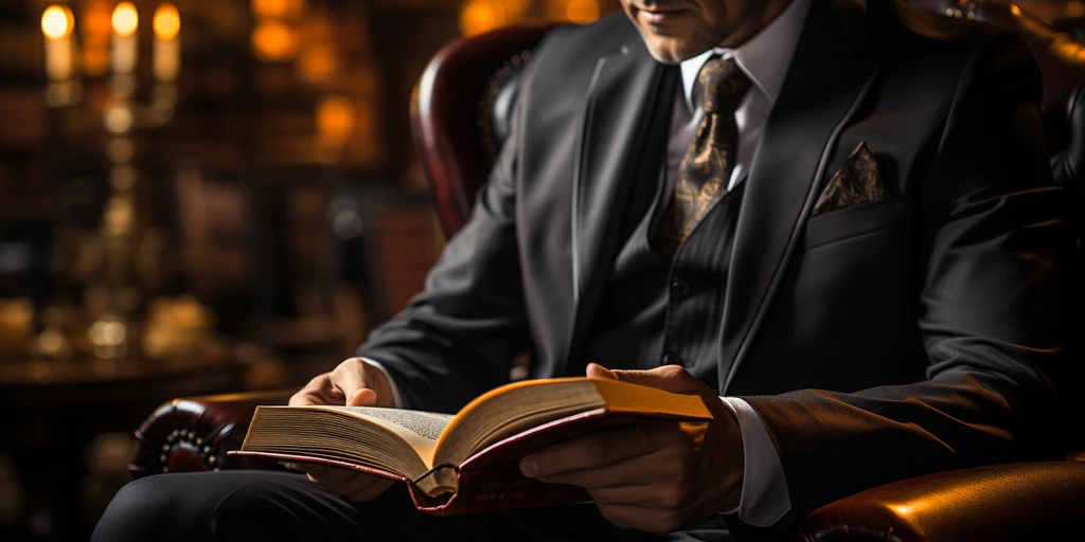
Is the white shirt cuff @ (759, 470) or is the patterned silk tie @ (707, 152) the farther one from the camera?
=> the patterned silk tie
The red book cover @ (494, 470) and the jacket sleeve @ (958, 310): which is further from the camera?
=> the jacket sleeve
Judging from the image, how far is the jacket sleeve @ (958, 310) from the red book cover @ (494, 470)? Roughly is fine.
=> about 0.5 meters
